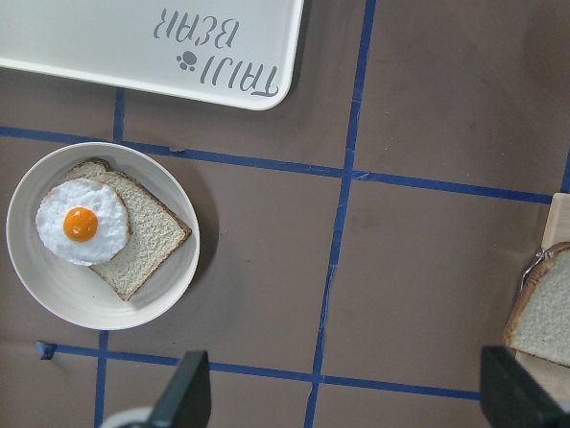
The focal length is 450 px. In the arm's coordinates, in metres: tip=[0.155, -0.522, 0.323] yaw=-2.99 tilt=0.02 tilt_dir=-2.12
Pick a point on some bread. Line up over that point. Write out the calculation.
Bread: pixel (561, 317)
Spot straight below the gripper: (316, 223)
Error right in the image ≈ 0.262 m
Error up in the image ≈ -0.106 m
Image right, in the arm's axes = (cos(yaw), sin(yaw)) = (cos(-2.99), sin(-2.99)) = (-0.989, -0.151)
Image up, in the arm's axes = (-sin(yaw), cos(yaw)) = (0.151, -0.989)
Move = error right × image right + error up × image up = 0.262 × (-0.989, -0.151) + (-0.106) × (0.151, -0.989) = (-0.275, 0.065) m
Target = tip + move = (0.155, -0.522) + (-0.275, 0.065) = (-0.120, -0.457) m
Length of the move = √((-0.275)² + 0.065²) = 0.283 m
Lined up already (within 0.02 m)? 0.283 ≥ 0.02, so no
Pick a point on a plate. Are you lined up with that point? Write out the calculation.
Plate: pixel (71, 291)
Spot straight below the gripper: (316, 223)
Error right in the image ≈ -0.270 m
Error up in the image ≈ -0.069 m
Image right, in the arm's axes = (cos(yaw), sin(yaw)) = (cos(-2.99), sin(-2.99)) = (-0.989, -0.151)
Image up, in the arm's axes = (-sin(yaw), cos(yaw)) = (0.151, -0.989)
Move = error right × image right + error up × image up = -0.270 × (-0.989, -0.151) + (-0.069) × (0.151, -0.989) = (0.257, 0.109) m
Target = tip + move = (0.155, -0.522) + (0.257, 0.109) = (0.412, -0.413) m
Length of the move = √(0.257² + 0.109²) = 0.279 m
Lined up (within 0.02 m)? 0.279 ≥ 0.02, so no
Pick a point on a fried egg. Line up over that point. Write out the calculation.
Fried egg: pixel (82, 216)
Spot straight below the gripper: (316, 223)
Error right in the image ≈ -0.236 m
Error up in the image ≈ 0.017 m
Image right, in the arm's axes = (cos(yaw), sin(yaw)) = (cos(-2.99), sin(-2.99)) = (-0.989, -0.151)
Image up, in the arm's axes = (-sin(yaw), cos(yaw)) = (0.151, -0.989)
Move = error right × image right + error up × image up = -0.236 × (-0.989, -0.151) + 0.017 × (0.151, -0.989) = (0.236, 0.019) m
Target = tip + move = (0.155, -0.522) + (0.236, 0.019) = (0.391, -0.503) m
Length of the move = √(0.236² + 0.019²) = 0.237 m
Lined up already (within 0.02 m)? 0.237 ≥ 0.02, so no
